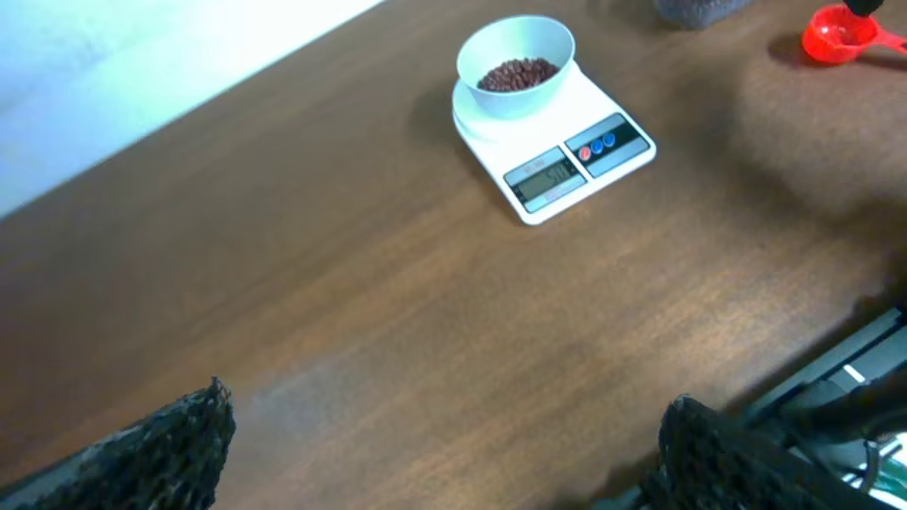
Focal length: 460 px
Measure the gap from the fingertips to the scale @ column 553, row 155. About 414 millimetres straight-line.
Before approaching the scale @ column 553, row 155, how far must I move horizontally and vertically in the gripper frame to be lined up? Move 101 millimetres right and 43 millimetres down.
